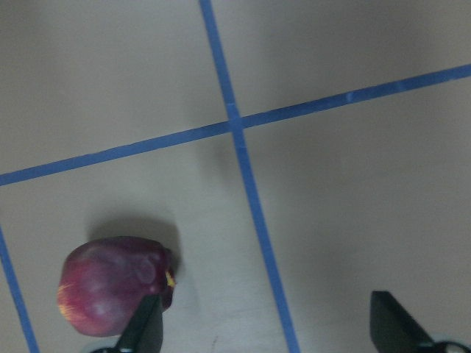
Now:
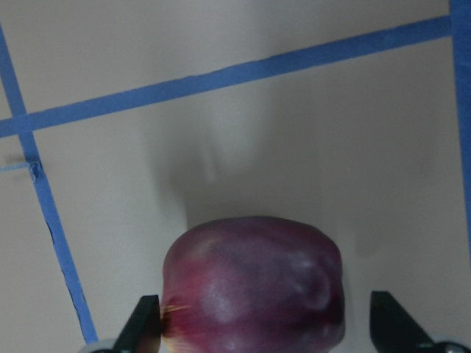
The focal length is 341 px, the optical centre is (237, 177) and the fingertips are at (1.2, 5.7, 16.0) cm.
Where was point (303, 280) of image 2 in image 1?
[139, 268]
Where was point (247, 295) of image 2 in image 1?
[106, 277]
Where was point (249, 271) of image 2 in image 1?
[108, 264]
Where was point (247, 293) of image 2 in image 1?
[106, 276]
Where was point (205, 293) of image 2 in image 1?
[82, 277]
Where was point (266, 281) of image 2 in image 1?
[117, 269]
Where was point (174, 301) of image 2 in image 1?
[65, 282]
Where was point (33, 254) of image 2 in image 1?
out of view
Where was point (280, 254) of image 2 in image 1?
[127, 255]
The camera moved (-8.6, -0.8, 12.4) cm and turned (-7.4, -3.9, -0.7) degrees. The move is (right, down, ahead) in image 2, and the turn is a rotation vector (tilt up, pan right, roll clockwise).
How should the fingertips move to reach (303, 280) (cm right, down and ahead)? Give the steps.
In image 1: (139, 268)
Lens distortion: small
Corrected for the turn = (139, 268) rotated by (7.4, 3.9, 0.7) degrees = (165, 220)
Shift in x = 165 - 303 = -138 px
Pixels from centre = 165 - 237 = -72 px
Depth = (focal length · move right - pixels from centre · move ahead) / shift = (341 · (-8.6) - (-72) · 12.4) / (-138) = (-2932.6 - (-892.8)) / (-138) = -2039.8 / (-138) = 14.8 cm
Right of the camera = (x - centre x) · depth / focal length = (303 - 237) · 14.8 / 341 = 2.9 cm
Down from the camera = (y - centre y) · depth / focal length = (280 - 177) · 14.8 / 341 = 4.5 cm
From the fingertips = (right, down, depth) - fingertips = (2.9, 4.5, 14.8) - (1.2, 5.7, 16.0) = (1.7, -1.2, -1.2) cm
If I closed now, would that point be between the fingertips? maybe
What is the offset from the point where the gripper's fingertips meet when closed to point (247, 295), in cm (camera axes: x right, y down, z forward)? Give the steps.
In image 1: (106, 277)
Lens distortion: small
Corrected for the turn = (106, 277) rotated by (7.4, 3.9, 0.7) degrees = (134, 228)
Shift in x = 134 - 247 = -113 px
Pixels from centre = 134 - 237 = -103 px
Depth = (focal length · move right - pixels from centre · move ahead) / shift = (341 · (-8.6) - (-103) · 12.4) / (-113) = (-2932.6 - (-1277.2)) / (-113) = -1655.4 / (-113) = 14.6 cm
Right of the camera = (x - centre x) · depth / focal length = (247 - 237) · 14.6 / 341 = 0.4 cm
Down from the camera = (y - centre y) · depth / focal length = (295 - 177) · 14.6 / 341 = 5.1 cm
From the fingertips = (right, down, depth) - fingertips = (0.4, 5.1, 14.6) - (1.2, 5.7, 16.0) = (-0.8, -0.6, -1.4) cm
If I closed now, would that point be between the fingertips? yes
